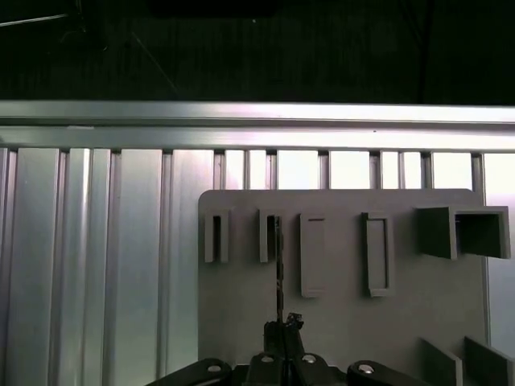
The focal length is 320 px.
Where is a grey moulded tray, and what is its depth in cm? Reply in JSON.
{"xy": [372, 287], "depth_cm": 22.3}
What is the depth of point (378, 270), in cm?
22.4
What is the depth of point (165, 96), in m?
1.051
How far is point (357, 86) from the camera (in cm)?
105.3
